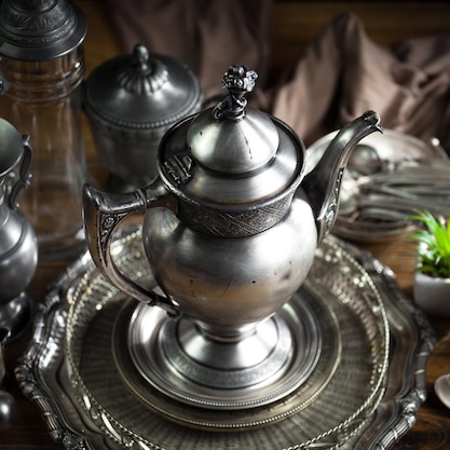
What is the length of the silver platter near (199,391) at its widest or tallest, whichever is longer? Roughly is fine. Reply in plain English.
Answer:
That's around 0.2 metres.
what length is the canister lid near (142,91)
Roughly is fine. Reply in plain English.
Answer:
0.1 metres, roughly.
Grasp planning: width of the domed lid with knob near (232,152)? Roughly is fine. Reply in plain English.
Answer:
Close to 0.1 metres.
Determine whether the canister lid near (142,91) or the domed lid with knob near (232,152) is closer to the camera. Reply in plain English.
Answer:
That's the domed lid with knob.
